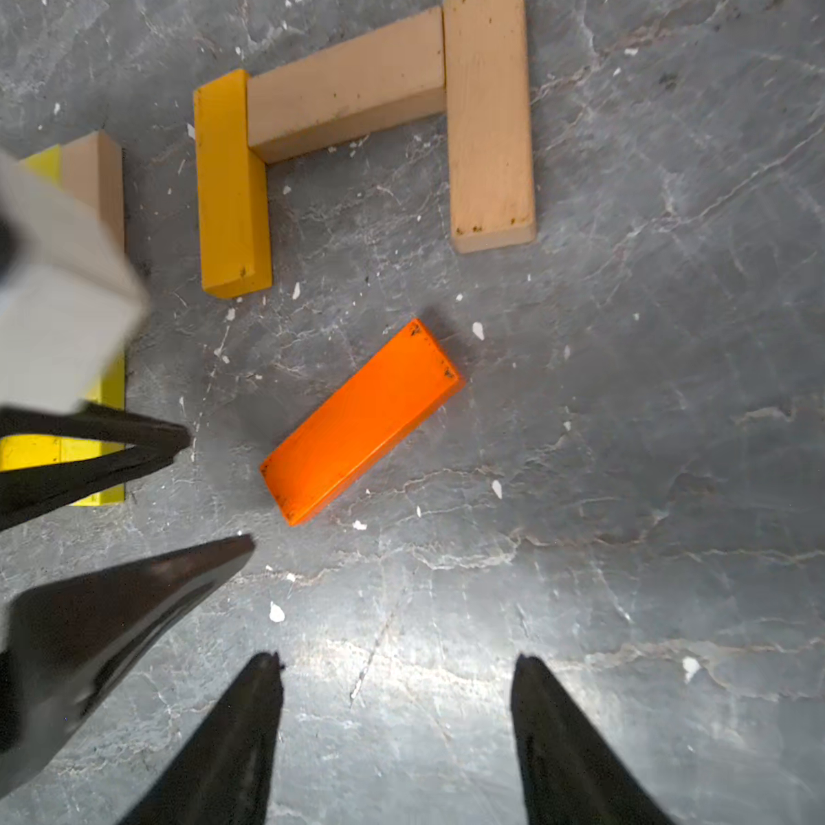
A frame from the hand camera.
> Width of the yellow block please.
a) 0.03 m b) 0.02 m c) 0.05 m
a
